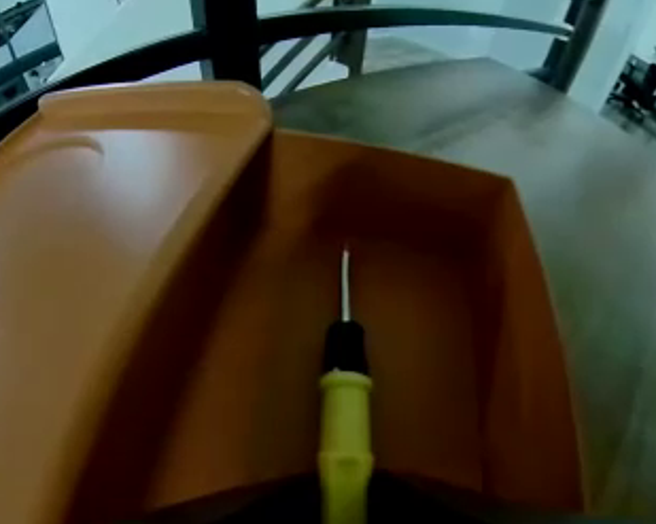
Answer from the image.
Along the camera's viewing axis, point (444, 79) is 0.390 metres out.
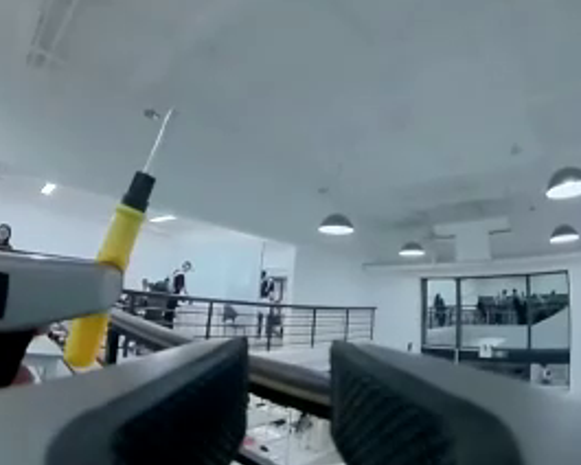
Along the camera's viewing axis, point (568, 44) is 2.203 metres out.
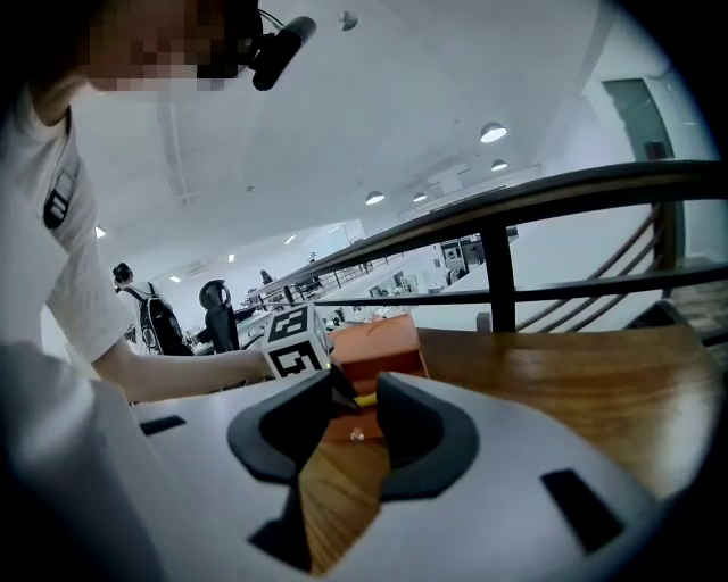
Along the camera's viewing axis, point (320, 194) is 4.444 metres out.
